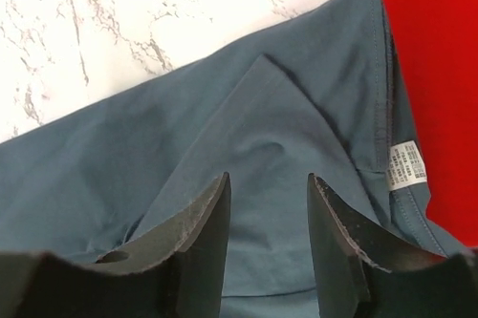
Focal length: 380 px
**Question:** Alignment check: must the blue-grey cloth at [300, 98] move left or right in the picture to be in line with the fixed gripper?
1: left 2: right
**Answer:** 1

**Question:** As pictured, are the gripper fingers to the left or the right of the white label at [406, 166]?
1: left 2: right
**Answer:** 1

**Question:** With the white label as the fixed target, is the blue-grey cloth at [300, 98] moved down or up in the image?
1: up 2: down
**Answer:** 2

